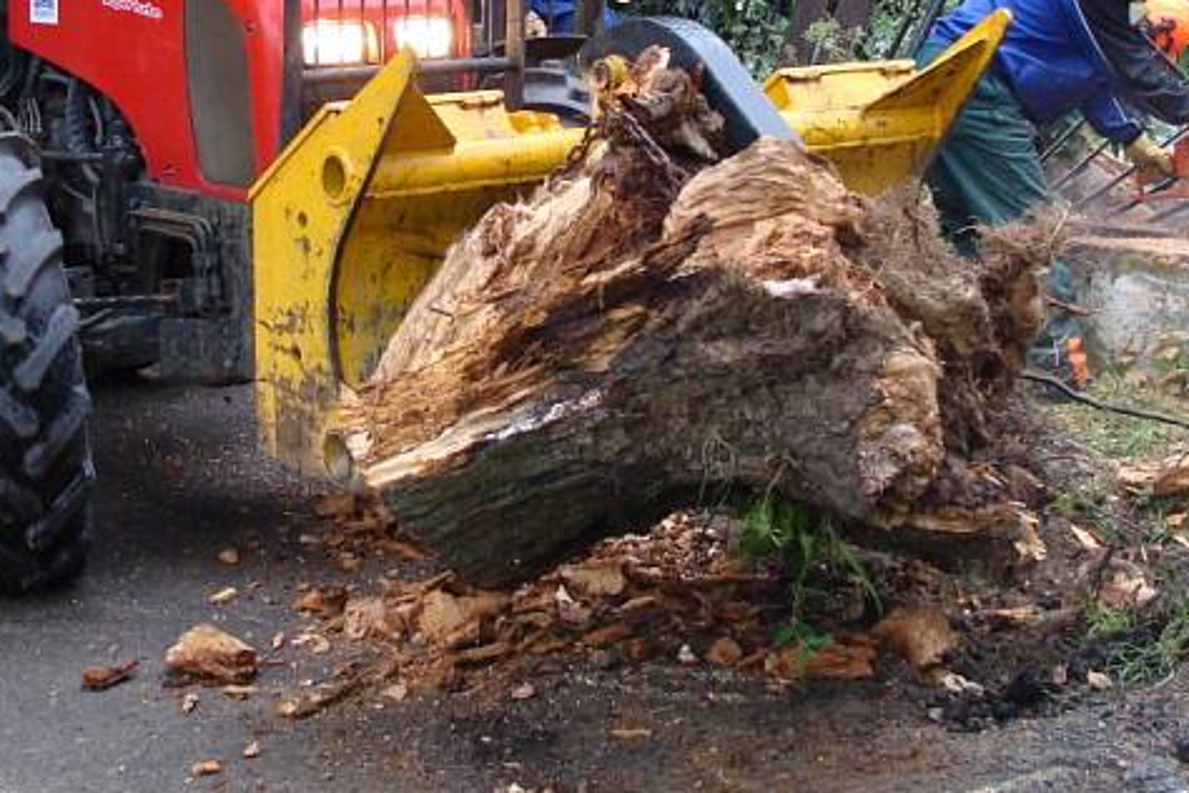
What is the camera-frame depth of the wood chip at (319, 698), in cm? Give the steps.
Edge pixels: (280, 715), (371, 676)
Actual size across the line of sight ≈ 22.5 cm
Size in the image = √((371 - 280)² + (715 - 676)²) = 99 px
Focal length ≈ 2170 px
Depth = focal length × actual size / size in the image = 2170 × 22.5 / 99 = 493.2 cm
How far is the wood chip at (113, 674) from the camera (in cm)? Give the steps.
Edge pixels: (80, 681), (137, 671)
Actual size across the line of sight ≈ 13.8 cm
Size in the image = √((137 - 80)² + (681 - 671)²) = 58 px
Depth = focal length × actual size / size in the image = 2170 × 13.8 / 58 = 516.3 cm
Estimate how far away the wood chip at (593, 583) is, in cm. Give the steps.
Edge pixels: (562, 585), (626, 575)
Actual size across the line of sight ≈ 16.1 cm
Size in the image = √((626 - 562)² + (585 - 575)²) = 65 px
Depth = focal length × actual size / size in the image = 2170 × 16.1 / 65 = 537.5 cm
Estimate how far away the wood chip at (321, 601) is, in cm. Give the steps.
Edge pixels: (294, 603), (347, 603)
Actual size across the line of sight ≈ 13.8 cm
Size in the image = 347 - 294 = 53 px
Depth = focal length × actual size / size in the image = 2170 × 13.8 / 53 = 565.0 cm
